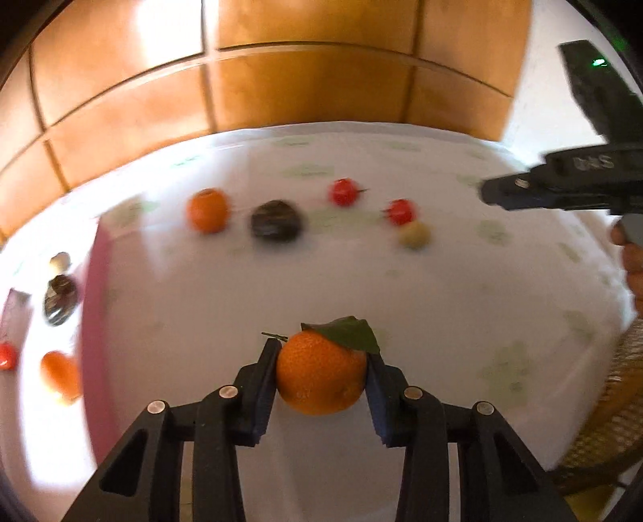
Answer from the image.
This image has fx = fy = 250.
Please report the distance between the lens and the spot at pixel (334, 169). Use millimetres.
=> 276
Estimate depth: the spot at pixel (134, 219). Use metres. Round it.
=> 0.21
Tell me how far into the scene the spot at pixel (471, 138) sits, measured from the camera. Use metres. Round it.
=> 0.45
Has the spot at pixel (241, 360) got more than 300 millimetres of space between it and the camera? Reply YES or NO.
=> NO
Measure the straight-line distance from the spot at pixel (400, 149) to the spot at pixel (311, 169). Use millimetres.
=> 167
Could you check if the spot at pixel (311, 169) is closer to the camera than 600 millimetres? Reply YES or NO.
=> YES
